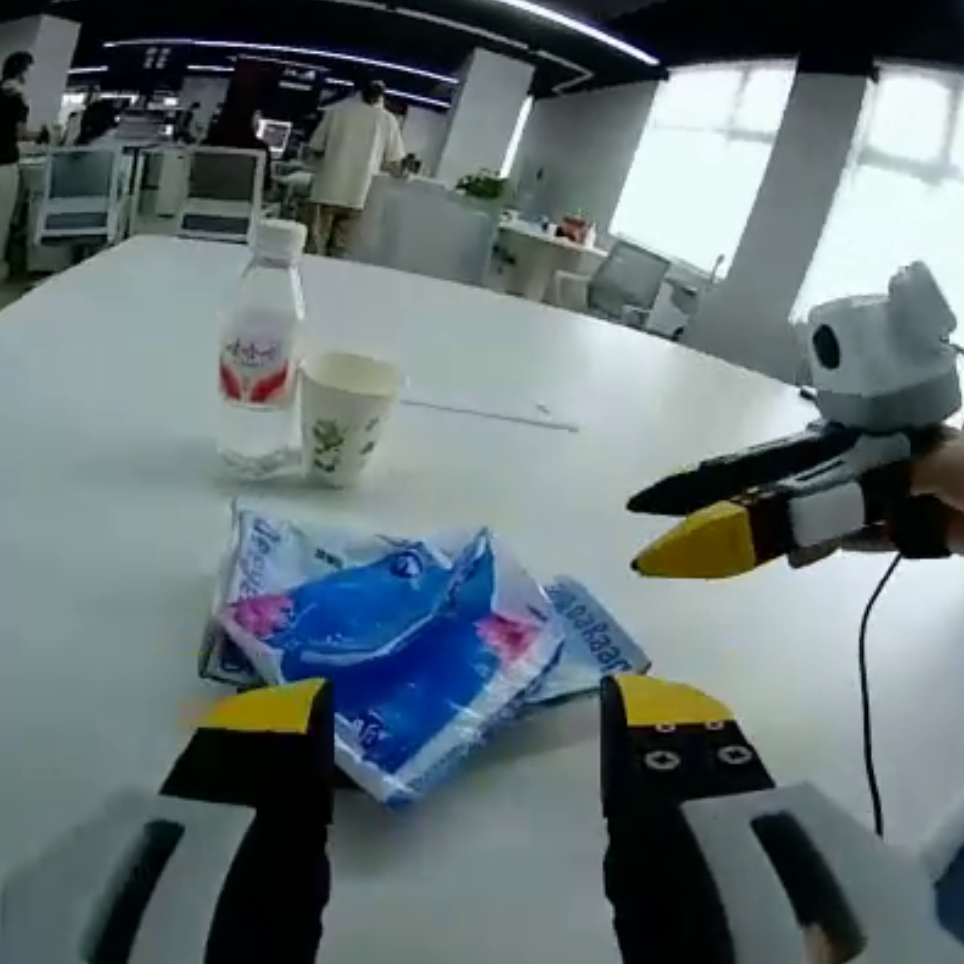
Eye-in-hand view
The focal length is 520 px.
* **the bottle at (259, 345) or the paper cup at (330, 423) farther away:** paper cup
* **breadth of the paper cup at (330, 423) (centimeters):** 5.7
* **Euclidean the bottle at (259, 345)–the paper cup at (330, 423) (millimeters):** 72
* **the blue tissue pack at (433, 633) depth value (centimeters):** 20.9
